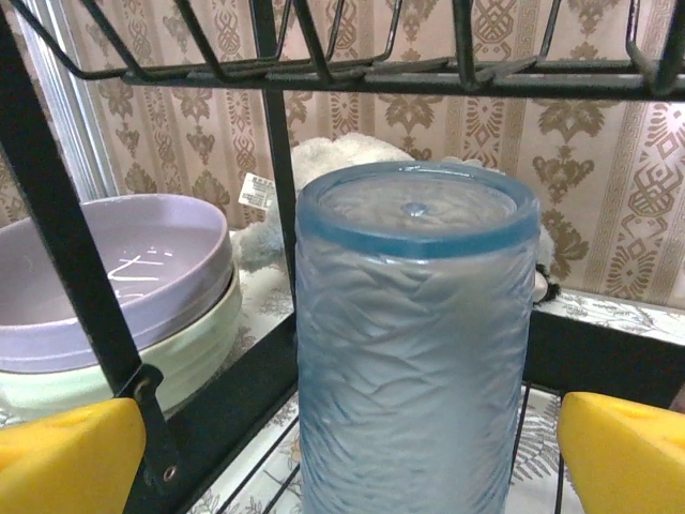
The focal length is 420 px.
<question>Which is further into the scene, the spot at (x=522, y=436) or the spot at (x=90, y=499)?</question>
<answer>the spot at (x=522, y=436)</answer>
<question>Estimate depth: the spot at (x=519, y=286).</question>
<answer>approximately 10.3 centimetres</answer>
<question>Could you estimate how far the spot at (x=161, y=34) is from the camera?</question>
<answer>approximately 49.8 centimetres</answer>
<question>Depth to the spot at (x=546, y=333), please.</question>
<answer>approximately 22.3 centimetres</answer>
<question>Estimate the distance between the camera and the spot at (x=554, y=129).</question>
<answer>approximately 35.2 centimetres</answer>
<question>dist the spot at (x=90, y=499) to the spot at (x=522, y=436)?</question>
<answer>approximately 22.3 centimetres</answer>
